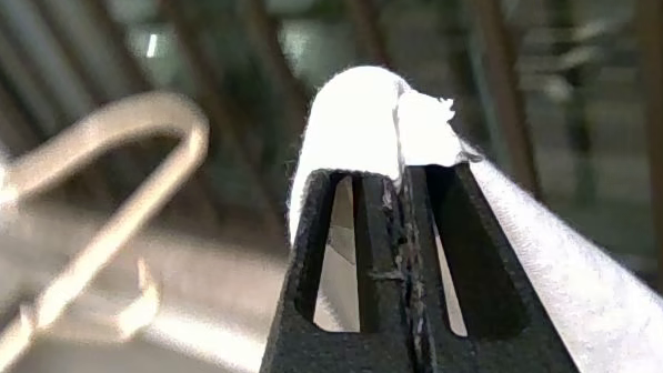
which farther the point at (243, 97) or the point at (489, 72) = The point at (243, 97).
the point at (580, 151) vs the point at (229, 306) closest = The point at (580, 151).
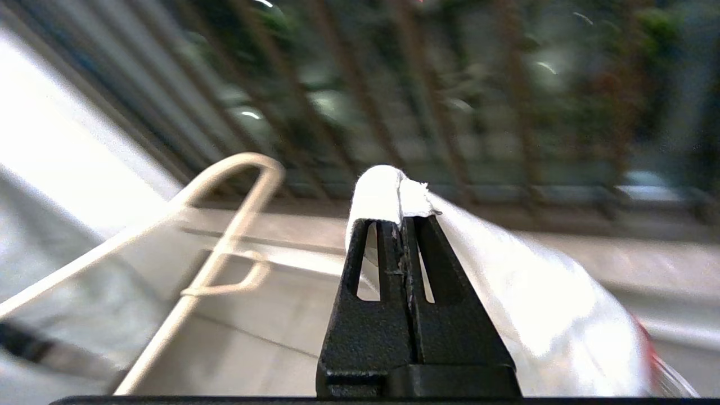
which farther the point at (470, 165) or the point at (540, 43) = The point at (470, 165).
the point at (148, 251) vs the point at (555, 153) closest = The point at (555, 153).
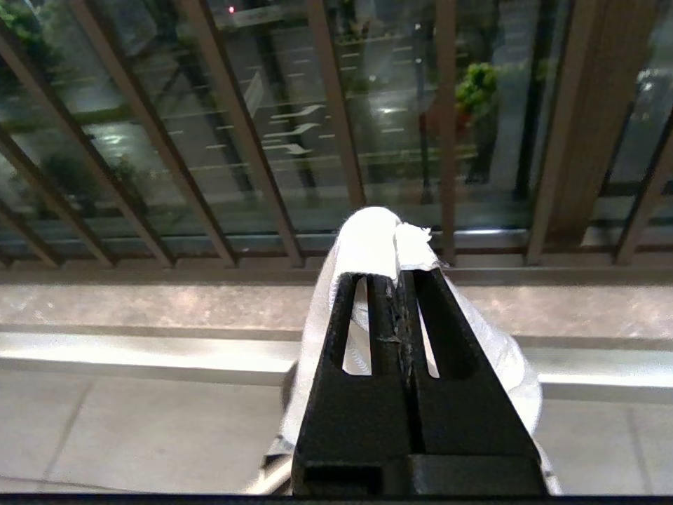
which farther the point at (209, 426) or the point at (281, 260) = The point at (209, 426).
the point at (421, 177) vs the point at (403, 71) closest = The point at (403, 71).
